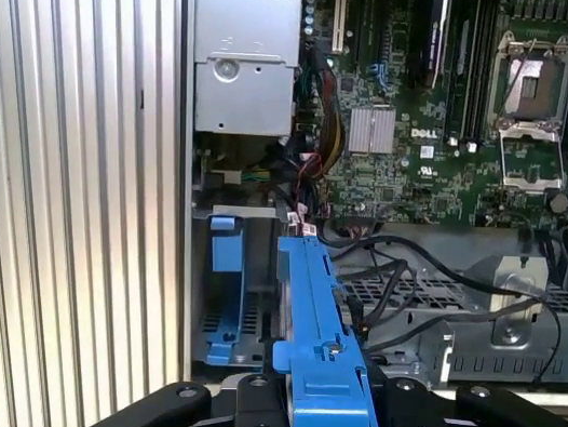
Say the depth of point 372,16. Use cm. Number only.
41.9
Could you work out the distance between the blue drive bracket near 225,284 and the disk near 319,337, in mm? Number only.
281
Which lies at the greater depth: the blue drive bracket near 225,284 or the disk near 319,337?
blue drive bracket
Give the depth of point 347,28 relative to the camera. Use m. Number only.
0.419
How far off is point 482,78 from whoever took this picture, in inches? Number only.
16.8
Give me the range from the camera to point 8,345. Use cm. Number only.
50.1
